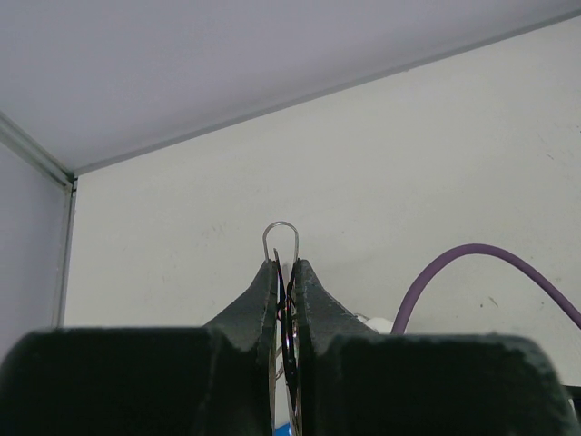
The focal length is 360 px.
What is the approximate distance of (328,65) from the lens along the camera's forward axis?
0.690 metres

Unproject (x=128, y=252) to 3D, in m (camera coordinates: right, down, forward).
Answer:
(-0.276, 0.053, 0.602)

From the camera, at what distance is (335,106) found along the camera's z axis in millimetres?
688

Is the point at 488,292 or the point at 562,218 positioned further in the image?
the point at 562,218

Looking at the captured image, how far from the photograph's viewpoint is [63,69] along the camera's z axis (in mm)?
577

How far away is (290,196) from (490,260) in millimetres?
313

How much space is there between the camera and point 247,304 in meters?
0.093

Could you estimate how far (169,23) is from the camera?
559 millimetres

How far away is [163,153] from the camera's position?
2.328 feet

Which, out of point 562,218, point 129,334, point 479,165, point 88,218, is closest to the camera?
point 129,334

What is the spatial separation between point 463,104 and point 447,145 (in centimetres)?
10.3

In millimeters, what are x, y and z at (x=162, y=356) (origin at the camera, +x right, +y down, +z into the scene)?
(-12, 12, 33)

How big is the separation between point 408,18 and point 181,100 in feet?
1.472

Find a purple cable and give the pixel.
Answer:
(473, 249)

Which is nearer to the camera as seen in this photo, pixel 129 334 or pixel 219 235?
pixel 129 334

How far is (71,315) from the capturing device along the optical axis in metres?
0.561

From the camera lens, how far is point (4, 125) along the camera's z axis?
617 mm

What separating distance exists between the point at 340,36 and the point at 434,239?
1.322ft

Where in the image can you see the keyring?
(280, 236)
